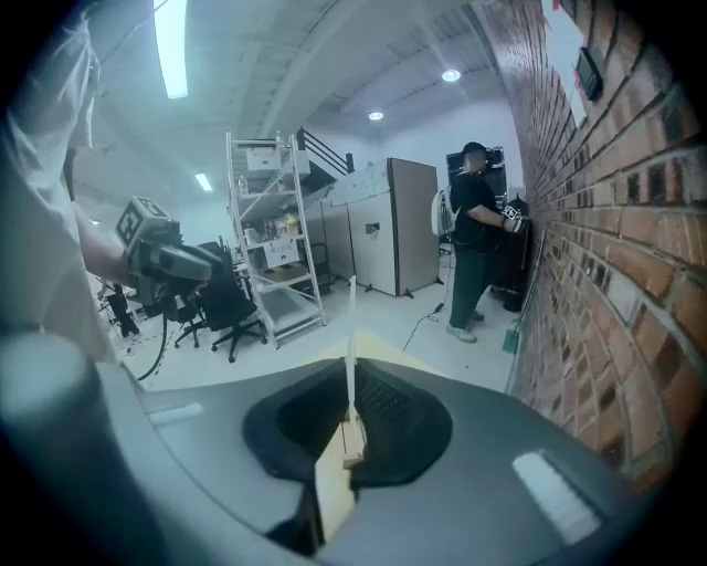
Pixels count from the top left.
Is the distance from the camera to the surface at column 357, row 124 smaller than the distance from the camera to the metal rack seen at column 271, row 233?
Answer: No
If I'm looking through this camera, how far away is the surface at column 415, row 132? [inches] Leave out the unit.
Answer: 158.7
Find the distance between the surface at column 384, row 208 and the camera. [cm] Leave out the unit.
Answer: 195.0
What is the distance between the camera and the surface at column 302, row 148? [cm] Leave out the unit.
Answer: 352.1
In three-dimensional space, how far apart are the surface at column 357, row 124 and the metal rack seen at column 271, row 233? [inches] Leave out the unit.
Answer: 202.0
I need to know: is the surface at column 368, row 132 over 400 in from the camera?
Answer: No
